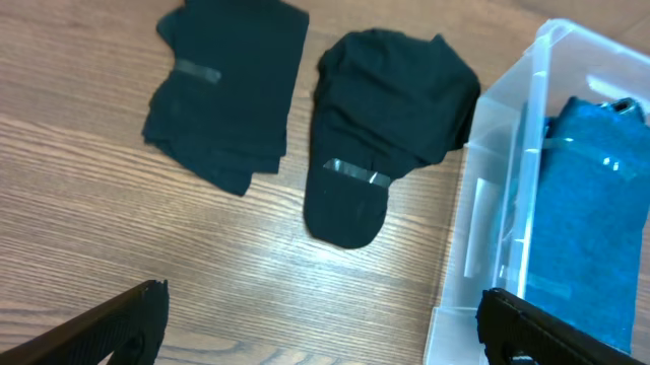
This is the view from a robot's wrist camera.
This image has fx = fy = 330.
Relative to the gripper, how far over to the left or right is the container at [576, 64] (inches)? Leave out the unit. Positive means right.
+10.6
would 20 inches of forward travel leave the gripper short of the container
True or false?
False
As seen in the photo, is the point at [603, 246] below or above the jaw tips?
Above
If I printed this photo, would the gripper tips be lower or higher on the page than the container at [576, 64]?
Lower
